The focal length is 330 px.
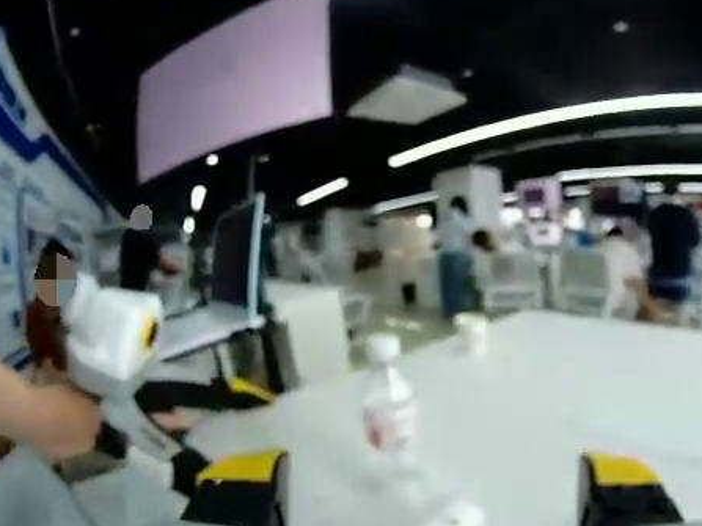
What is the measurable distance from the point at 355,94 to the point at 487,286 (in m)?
2.298

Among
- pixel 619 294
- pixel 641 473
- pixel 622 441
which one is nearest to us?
pixel 641 473

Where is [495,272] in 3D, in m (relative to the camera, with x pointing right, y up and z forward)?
(1.218, -0.063, 2.651)

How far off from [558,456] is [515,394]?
0.184 meters

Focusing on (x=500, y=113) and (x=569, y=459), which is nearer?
(x=569, y=459)

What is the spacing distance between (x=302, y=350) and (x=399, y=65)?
8.218 feet

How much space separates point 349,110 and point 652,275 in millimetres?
3189

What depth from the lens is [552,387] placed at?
466 mm

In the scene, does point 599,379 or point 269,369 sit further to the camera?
point 269,369

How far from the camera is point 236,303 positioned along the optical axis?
696 mm

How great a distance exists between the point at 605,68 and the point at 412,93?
1.981 meters

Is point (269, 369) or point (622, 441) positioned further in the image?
point (269, 369)

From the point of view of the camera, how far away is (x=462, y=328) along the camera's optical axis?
70.0 cm

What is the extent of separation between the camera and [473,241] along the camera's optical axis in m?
2.760

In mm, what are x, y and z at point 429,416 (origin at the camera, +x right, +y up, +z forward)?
(113, -234, 459)

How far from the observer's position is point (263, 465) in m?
0.091

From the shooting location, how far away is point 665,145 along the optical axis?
3.124 m

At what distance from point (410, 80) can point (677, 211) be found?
244.6 centimetres

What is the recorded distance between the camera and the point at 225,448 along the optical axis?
435 millimetres

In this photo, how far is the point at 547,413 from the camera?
0.390 metres

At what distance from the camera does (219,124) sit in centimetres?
66.0

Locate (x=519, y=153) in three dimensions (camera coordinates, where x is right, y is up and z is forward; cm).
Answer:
(252.3, 182.7, 459.6)

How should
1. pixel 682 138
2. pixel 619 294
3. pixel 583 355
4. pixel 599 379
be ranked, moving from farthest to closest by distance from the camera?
pixel 682 138 > pixel 619 294 > pixel 583 355 > pixel 599 379
